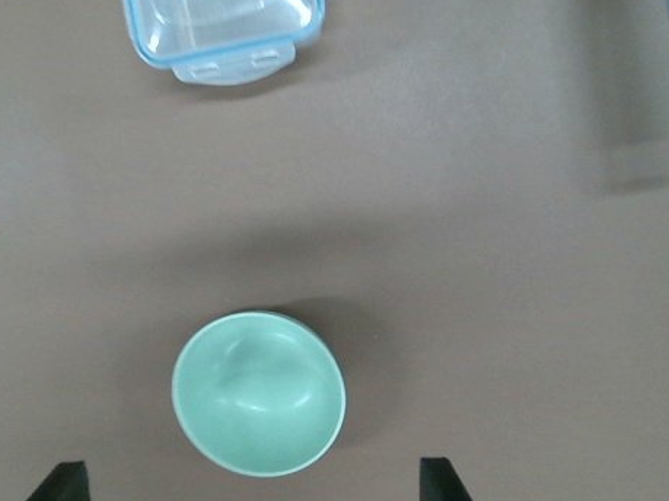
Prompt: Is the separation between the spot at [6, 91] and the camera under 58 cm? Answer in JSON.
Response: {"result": true}

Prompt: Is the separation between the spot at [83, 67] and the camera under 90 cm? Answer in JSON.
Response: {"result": true}

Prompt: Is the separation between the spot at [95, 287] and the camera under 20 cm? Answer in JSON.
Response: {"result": false}

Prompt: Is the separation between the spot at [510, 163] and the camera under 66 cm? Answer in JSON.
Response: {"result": true}

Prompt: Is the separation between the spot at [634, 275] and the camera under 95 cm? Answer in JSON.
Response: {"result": true}

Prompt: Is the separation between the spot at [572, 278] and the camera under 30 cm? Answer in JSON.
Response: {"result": false}

